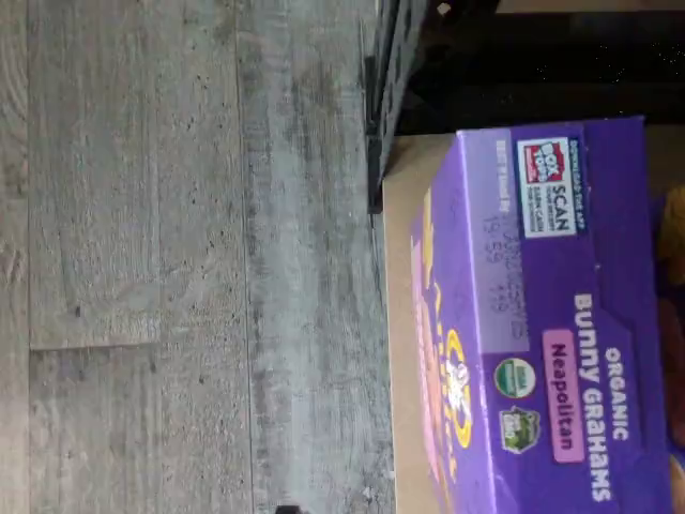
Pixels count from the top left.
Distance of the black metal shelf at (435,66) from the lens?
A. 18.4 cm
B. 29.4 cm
B
